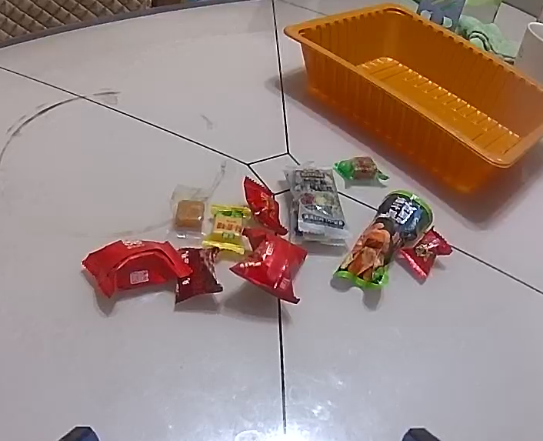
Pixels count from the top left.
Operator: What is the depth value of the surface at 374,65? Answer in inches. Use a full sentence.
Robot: From where the picture was taken, the surface at 374,65 is about 27.5 in away.
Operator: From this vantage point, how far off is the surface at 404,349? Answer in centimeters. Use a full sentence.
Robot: In camera coordinates, the surface at 404,349 has a depth of 40.0 cm.
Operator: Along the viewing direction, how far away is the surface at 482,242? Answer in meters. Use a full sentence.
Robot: Along the camera's viewing axis, the surface at 482,242 is 0.496 m out.
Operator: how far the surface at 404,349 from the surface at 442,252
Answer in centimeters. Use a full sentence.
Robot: Measured in 3D, the distance from the surface at 404,349 to the surface at 442,252 is 9.8 cm.
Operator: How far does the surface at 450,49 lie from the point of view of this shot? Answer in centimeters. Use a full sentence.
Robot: In camera coordinates, the surface at 450,49 has a depth of 66.6 cm.
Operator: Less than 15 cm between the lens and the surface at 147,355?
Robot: nope
